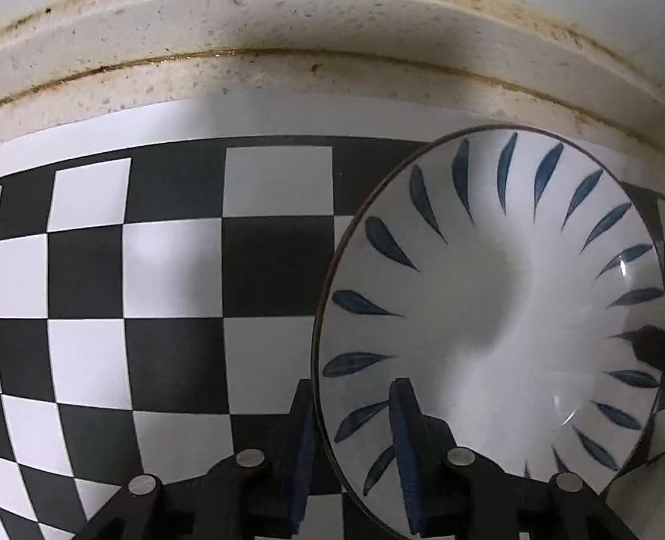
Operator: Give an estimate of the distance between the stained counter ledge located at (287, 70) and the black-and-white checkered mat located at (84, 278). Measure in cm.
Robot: 12.2 cm
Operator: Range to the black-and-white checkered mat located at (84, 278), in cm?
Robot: 12.4 cm
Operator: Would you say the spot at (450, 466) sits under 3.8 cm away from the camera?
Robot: no
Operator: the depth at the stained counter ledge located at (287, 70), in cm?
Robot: 14.0 cm
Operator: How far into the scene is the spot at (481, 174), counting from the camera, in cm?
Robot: 13.1 cm
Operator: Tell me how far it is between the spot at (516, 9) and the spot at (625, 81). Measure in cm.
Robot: 7.5 cm
